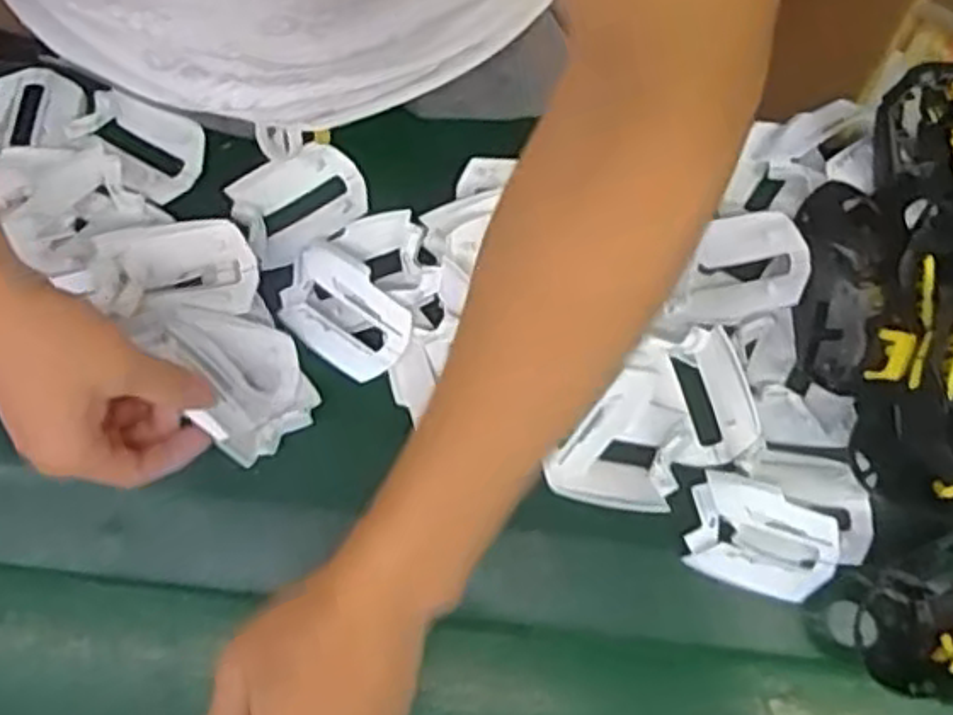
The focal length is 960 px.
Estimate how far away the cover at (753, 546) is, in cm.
51.6
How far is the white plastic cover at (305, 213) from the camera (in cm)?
57.8
